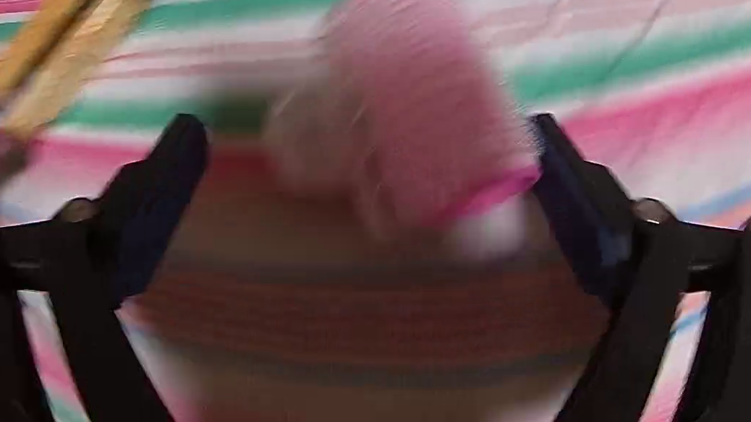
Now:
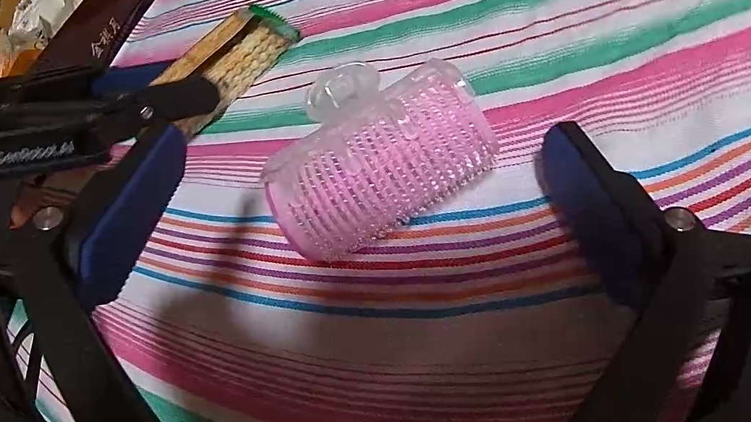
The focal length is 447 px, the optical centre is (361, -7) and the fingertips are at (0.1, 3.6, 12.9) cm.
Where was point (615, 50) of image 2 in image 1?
[531, 87]
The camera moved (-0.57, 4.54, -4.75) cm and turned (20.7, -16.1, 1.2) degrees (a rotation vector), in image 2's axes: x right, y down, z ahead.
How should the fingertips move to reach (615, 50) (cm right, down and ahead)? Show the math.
Same point in image 1: (531, 87)
Lens distortion: large, but it has little effect on this depth
Corrected for the turn = (531, 87) rotated by (-20.7, 16.1, -1.2) degrees = (754, 313)
Parallax in y = 313 - 50 = 263 px
Pixels from centre = 313 - (-7) = 320 px
Depth = (focal length × move down - pixels from centre × move ahead) / parallax = (447 × 4.54 - 320 × (-4.75)) / 263 = (2029.38 - (-1520)) / 263 = 3549.38 / 263 = 13.5 cm
Right of the camera ≈ 8.7 cm
Down from the camera ≈ 2.0 cm
From the fingertips = (right, down, depth) - fingertips = (8.7, 2.0, 13.5) - (0.1, 3.6, 12.9) = (8.6, -1.6, 0.6) cm
Between the fingers? no
